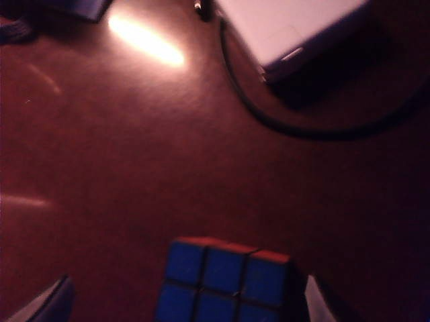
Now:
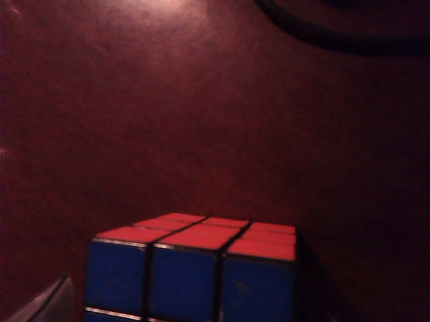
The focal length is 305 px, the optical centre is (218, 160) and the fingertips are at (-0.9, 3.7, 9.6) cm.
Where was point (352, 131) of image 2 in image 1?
[306, 187]
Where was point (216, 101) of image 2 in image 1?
[219, 166]
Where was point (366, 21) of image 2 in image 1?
[311, 119]
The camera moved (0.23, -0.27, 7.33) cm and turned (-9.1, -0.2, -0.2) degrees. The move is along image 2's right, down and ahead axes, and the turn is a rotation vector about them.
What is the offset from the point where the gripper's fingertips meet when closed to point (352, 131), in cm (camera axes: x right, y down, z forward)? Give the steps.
Match in image 1: (306, 187)
Lens distortion: small
Without the rotation = (306, 187) rotated by (9.1, 0.2, 0.2) degrees = (307, 139)
Parallax in x = 307 - 352 = -45 px
Pixels from centre = 307 - 218 = 89 px
Depth = (focal length * move right - pixels from centre * move ahead) / parallax = (305 * 0.23 - 89 * 7.33) / (-45) = (70.15 - 652.37) / (-45) = -582.22 / (-45) = 12.9 cm
Right of the camera = (x - centre x) * depth / focal length = (352 - 218) * 12.9 / 305 = 5.7 cm
Down from the camera = (y - centre y) * depth / focal length = (131 - 160) * 12.9 / 305 = -1.2 cm
From the fingertips = (right, down, depth) - fingertips = (5.7, -1.2, 12.9) - (-0.9, 3.7, 9.6) = (6.6, -4.9, 3.3) cm
Between the fingers? no
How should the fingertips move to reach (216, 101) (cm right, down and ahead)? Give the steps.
Match in image 1: (219, 166)
Lens distortion: small
Without the rotation = (219, 166) rotated by (9.1, 0.2, 0.2) degrees = (220, 117)
Parallax in y = 117 - 101 = 16 px
Pixels from centre = 117 - 160 = -43 px
Depth = (focal length * move down - pixels from centre * move ahead) / parallax = (305 * (-0.27) - (-43) * 7.33) / 16 = (-82.35 - (-315.19)) / 16 = 232.84 / 16 = 14.6 cm
Right of the camera = (x - centre x) * depth / focal length = (216 - 218) * 14.6 / 305 = -0.1 cm
Down from the camera = (y - centre y) * depth / focal length = (101 - 160) * 14.6 / 305 = -2.8 cm
From the fingertips = (right, down, depth) - fingertips = (-0.1, -2.8, 14.6) - (-0.9, 3.7, 9.6) = (0.8, -6.5, 5.0) cm
Between the fingers? no
